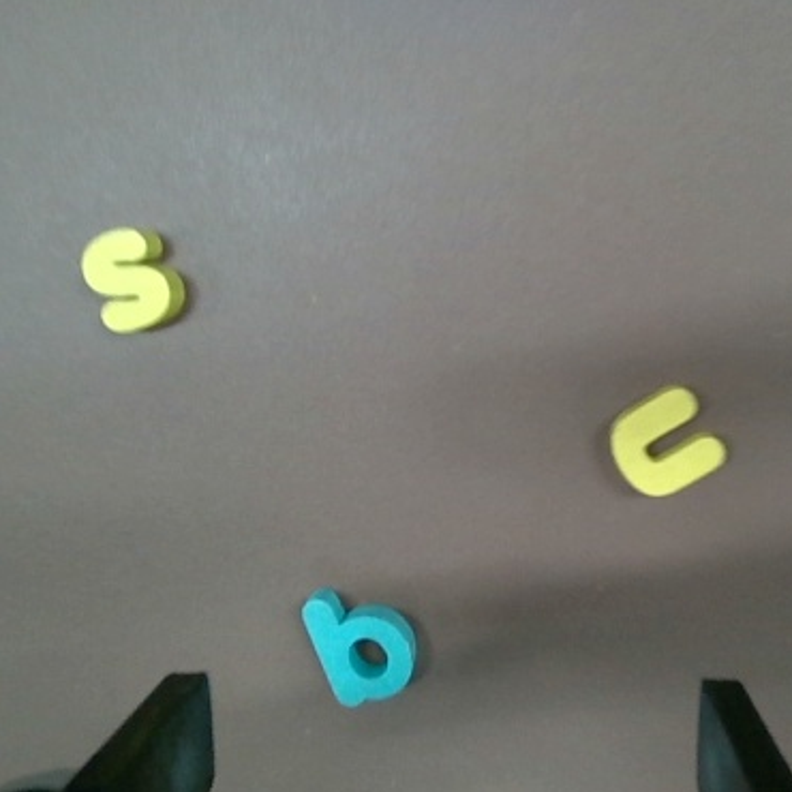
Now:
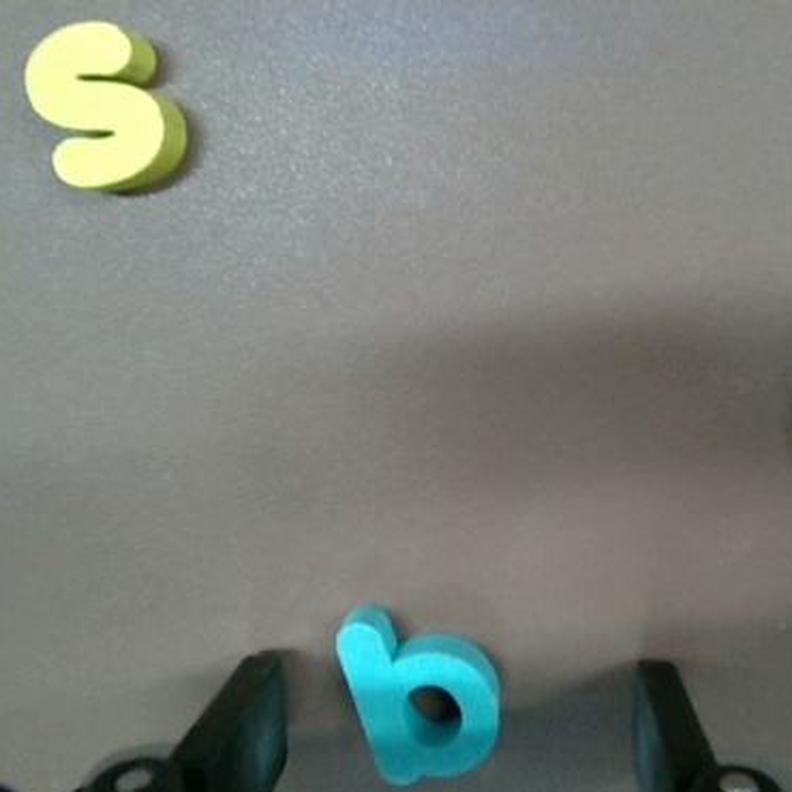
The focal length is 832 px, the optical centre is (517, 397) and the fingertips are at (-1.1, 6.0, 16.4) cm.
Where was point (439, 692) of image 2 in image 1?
[373, 642]
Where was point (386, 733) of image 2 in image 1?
[339, 673]
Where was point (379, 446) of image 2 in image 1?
[323, 482]
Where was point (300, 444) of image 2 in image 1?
[270, 484]
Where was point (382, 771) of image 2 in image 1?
[339, 699]
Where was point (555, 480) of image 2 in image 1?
[441, 498]
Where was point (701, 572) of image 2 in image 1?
[542, 554]
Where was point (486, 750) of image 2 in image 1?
[407, 678]
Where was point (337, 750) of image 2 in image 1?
[309, 686]
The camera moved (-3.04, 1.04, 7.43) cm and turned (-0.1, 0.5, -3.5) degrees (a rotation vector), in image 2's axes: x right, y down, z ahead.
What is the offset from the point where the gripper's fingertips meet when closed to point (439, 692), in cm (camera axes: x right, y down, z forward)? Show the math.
Same point in image 1: (373, 642)
Lens distortion: small
Without the rotation = (373, 642) rotated by (0.1, -0.5, 3.5) degrees = (351, 631)
Parallax in x = 351 - 439 = -88 px
Pixels from centre = 351 - 517 = -166 px
Depth = (focal length * move right - pixels from centre * move ahead) / parallax = (832 * (-3.04) - (-166) * 7.43) / (-88) = (-2529.28 - (-1233.38)) / (-88) = -1295.9 / (-88) = 14.7 cm
Right of the camera = (x - centre x) * depth / focal length = (439 - 517) * 14.7 / 832 = -1.4 cm
Down from the camera = (y - centre y) * depth / focal length = (692 - 397) * 14.7 / 832 = 5.2 cm
From the fingertips = (right, down, depth) - fingertips = (-1.4, 5.2, 14.7) - (-1.1, 6.0, 16.4) = (-0.3, -0.8, -1.7) cm
Would the fingertips close on that exact spot? yes
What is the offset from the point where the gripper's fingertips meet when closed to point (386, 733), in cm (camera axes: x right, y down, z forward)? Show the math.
Same point in image 1: (339, 673)
Lens distortion: small
Without the rotation = (339, 673) rotated by (0.1, -0.5, 3.5) degrees = (315, 660)
Parallax in y = 660 - 733 = -73 px
Pixels from centre = 660 - 397 = 263 px
Depth = (focal length * move down - pixels from centre * move ahead) / parallax = (832 * 1.04 - 263 * 7.43) / (-73) = (865.28 - 1954.09) / (-73) = -1088.81 / (-73) = 14.9 cm
Right of the camera = (x - centre x) * depth / focal length = (386 - 517) * 14.9 / 832 = -2.3 cm
Down from the camera = (y - centre y) * depth / focal length = (733 - 397) * 14.9 / 832 = 6.0 cm
From the fingertips = (right, down, depth) - fingertips = (-2.3, 6.0, 14.9) - (-1.1, 6.0, 16.4) = (-1.2, 0.0, -1.5) cm
Would the fingertips close on that exact spot? yes
